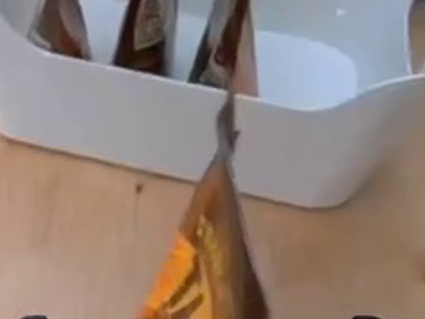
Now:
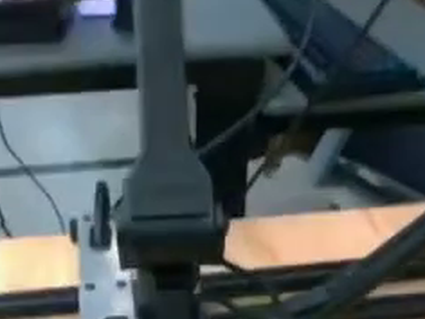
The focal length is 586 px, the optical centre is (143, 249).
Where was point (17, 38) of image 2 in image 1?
out of view
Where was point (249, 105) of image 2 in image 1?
out of view
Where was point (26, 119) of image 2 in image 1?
out of view
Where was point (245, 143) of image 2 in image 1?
out of view
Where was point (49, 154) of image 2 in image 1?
out of view
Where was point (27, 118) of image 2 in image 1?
out of view
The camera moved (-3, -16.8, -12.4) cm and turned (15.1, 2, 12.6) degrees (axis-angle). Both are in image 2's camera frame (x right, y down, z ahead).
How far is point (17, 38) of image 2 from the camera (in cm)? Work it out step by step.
Same point in image 1: out of view, so can't triangulate
Depth by eye ≈ 73.9 cm
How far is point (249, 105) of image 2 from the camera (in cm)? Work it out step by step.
Same point in image 1: out of view, so can't triangulate
Depth by eye ≈ 77.2 cm
